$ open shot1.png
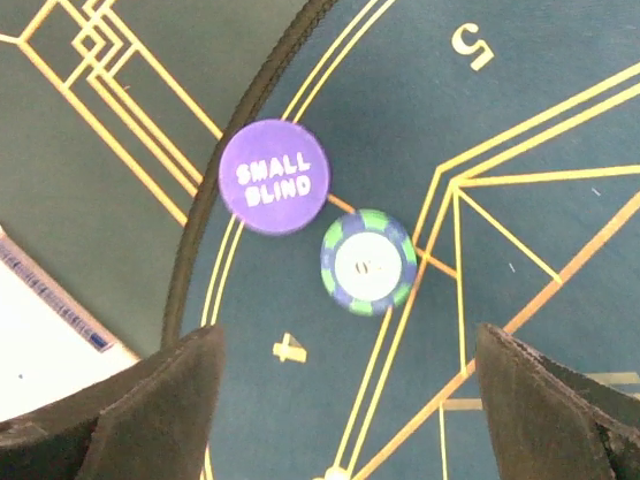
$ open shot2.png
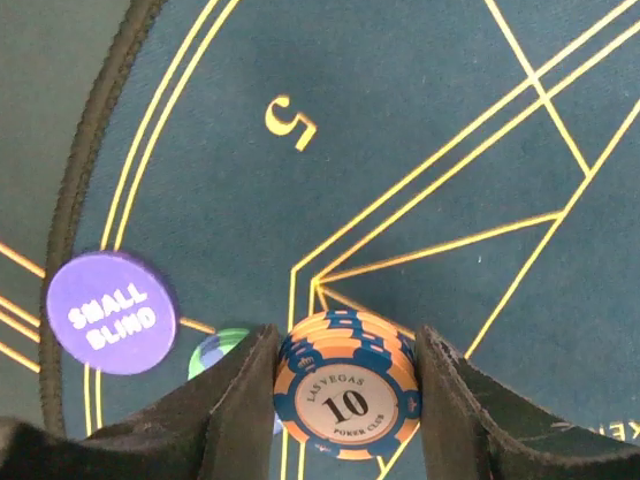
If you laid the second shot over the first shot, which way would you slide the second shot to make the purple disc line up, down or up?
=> up
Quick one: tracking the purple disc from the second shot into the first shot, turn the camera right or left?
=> right
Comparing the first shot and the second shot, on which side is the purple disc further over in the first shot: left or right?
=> right
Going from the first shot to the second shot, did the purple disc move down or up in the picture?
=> down
